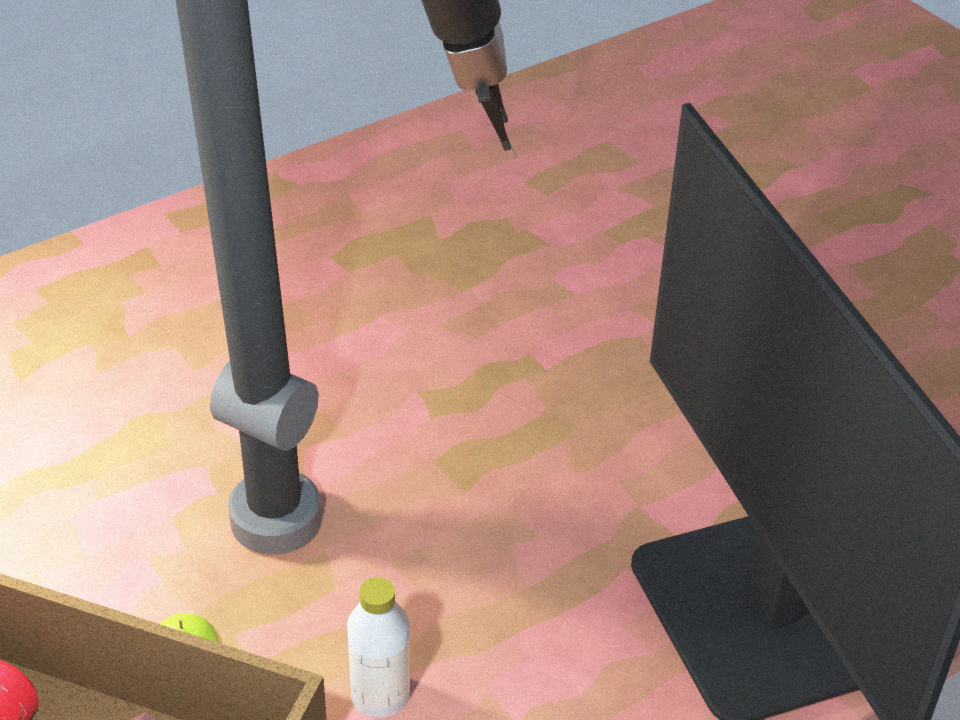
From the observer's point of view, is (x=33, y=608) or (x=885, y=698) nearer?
(x=885, y=698)

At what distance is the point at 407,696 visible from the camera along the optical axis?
144.9 cm

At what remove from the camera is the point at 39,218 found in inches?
132.07

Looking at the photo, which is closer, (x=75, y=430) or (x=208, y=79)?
(x=208, y=79)

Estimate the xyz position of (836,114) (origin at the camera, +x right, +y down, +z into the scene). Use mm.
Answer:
(481, -331, 2173)

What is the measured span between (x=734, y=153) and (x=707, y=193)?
0.712 m

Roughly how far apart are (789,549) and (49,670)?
2.205 feet

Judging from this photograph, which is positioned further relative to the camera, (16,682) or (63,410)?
(63,410)

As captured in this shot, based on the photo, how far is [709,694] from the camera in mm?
1457

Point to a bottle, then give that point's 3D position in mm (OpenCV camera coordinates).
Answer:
[379,651], at (-86, 249, 1377)

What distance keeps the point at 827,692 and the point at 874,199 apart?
78.4 centimetres

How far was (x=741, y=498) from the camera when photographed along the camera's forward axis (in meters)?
1.486

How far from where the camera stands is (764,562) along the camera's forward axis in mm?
1492

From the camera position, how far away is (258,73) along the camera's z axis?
378.1 cm

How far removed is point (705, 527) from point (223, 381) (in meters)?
0.500

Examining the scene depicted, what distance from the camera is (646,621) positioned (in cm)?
152.9

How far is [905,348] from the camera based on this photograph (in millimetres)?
1825

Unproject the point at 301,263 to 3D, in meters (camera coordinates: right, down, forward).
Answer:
(-0.212, -0.115, 1.913)
